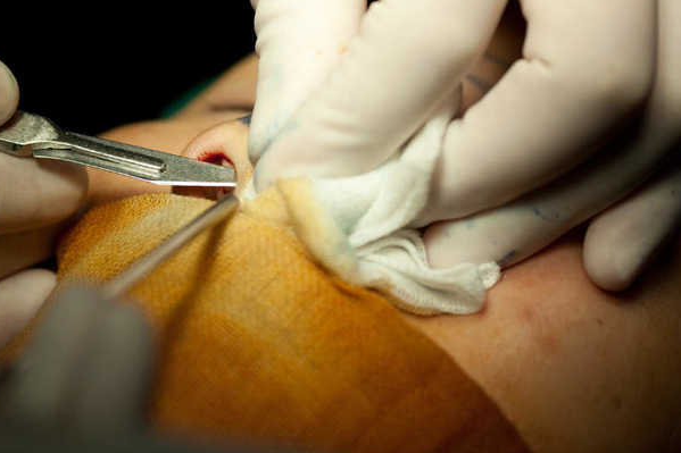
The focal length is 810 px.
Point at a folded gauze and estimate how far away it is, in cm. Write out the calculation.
Position in the image: (380, 227)
Endpoints: (252, 179), (493, 284)
Span in pixels = √((493 − 252)² + (284 − 179)²) = 263 px
Actual span ≈ 4.8 cm
Distance from the camera = focal length × actual span ÷ span in pixels = 810 × 4.8 ÷ 263 = 14.8 cm
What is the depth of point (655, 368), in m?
0.158
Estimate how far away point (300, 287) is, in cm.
14.4
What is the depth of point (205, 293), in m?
0.145
